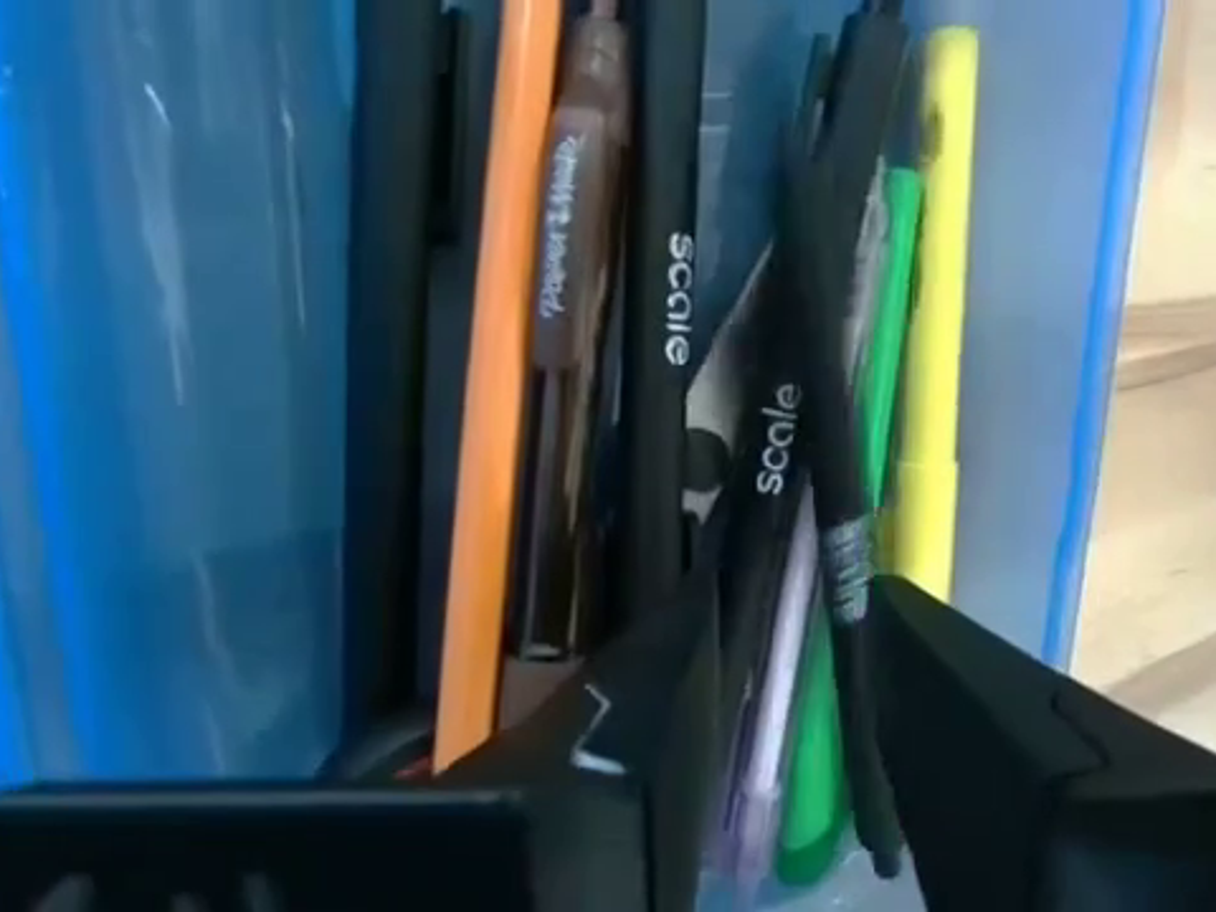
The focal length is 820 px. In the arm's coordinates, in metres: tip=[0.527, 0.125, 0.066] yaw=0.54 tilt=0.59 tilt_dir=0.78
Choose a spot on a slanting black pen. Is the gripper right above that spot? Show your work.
Slanting black pen: pixel (675, 51)
Spot straight below the gripper: (681, 550)
Error right in the picture ≈ 0.003 m
Error up in the picture ≈ 0.076 m
Picture right, in the arm's axes = (cos(yaw), sin(yaw)) = (cos(0.54), sin(0.54)) = (0.858, 0.514)
Picture up, in the arm's axes = (-sin(yaw), cos(yaw)) = (-0.514, 0.858)
Move = error right × picture right + error up × picture up = 0.003 × (0.858, 0.514) + 0.076 × (-0.514, 0.858) = (-0.036, 0.067) m
Target = tip + move = (0.527, 0.125) + (-0.036, 0.067) = (0.491, 0.192) m
Distance to move = √((-0.036)² + 0.067²) = 0.076 m
Lined up (within 0.02 m)? 0.076 ≥ 0.02, so no
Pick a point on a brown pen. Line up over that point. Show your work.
Brown pen: pixel (556, 556)
Spot straight below the gripper: (681, 550)
Error right in the picture ≈ -0.021 m
Error up in the picture ≈ 0.003 m
Picture right, in the arm's axes = (cos(yaw), sin(yaw)) = (cos(0.54), sin(0.54)) = (0.858, 0.514)
Picture up, in the arm's axes = (-sin(yaw), cos(yaw)) = (-0.514, 0.858)
Move = error right × picture right + error up × picture up = -0.021 × (0.858, 0.514) + 0.003 × (-0.514, 0.858) = (-0.020, -0.008) m
Target = tip + move = (0.527, 0.125) + (-0.020, -0.008) = (0.507, 0.117) m
Distance to move = √((-0.020)² + (-0.008)²) = 0.022 m
Lined up before the move (within 0.02 m)? 0.022 ≥ 0.02, so no
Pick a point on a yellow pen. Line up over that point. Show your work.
Yellow pen: pixel (928, 434)
Spot straight below the gripper: (681, 550)
Error right in the picture ≈ 0.049 m
Error up in the picture ≈ 0.015 m
Picture right, in the arm's axes = (cos(yaw), sin(yaw)) = (cos(0.54), sin(0.54)) = (0.858, 0.514)
Picture up, in the arm's axes = (-sin(yaw), cos(yaw)) = (-0.514, 0.858)
Move = error right × picture right + error up × picture up = 0.049 × (0.858, 0.514) + 0.015 × (-0.514, 0.858) = (0.034, 0.038) m
Target = tip + move = (0.527, 0.125) + (0.034, 0.038) = (0.561, 0.163) m
Distance to move = √(0.034² + 0.038²) = 0.051 m
Lined up before the move (within 0.02 m)? 0.051 ≥ 0.02, so no
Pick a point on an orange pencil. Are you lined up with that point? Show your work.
Orange pencil: pixel (528, 39)
Spot straight below the gripper: (681, 550)
Error right in the picture ≈ -0.018 m
Error up in the picture ≈ 0.076 m
Picture right, in the arm's axes = (cos(yaw), sin(yaw)) = (cos(0.54), sin(0.54)) = (0.858, 0.514)
Picture up, in the arm's axes = (-sin(yaw), cos(yaw)) = (-0.514, 0.858)
Move = error right × picture right + error up × picture up = -0.018 × (0.858, 0.514) + 0.076 × (-0.514, 0.858) = (-0.055, 0.056) m
Target = tip + move = (0.527, 0.125) + (-0.055, 0.056) = (0.472, 0.181) m
Distance to move = √((-0.055)² + 0.056²) = 0.078 m
Lined up (within 0.02 m)? 0.078 ≥ 0.02, so no
